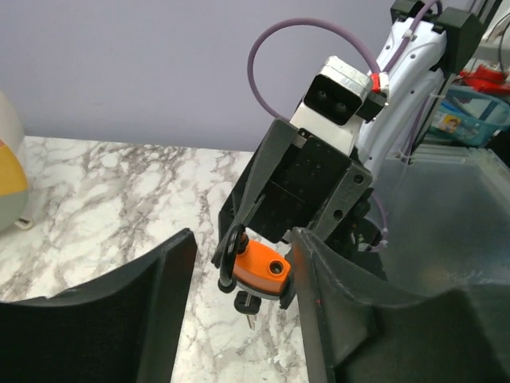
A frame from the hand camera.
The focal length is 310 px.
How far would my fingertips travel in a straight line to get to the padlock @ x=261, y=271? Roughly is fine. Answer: 0.05 m.
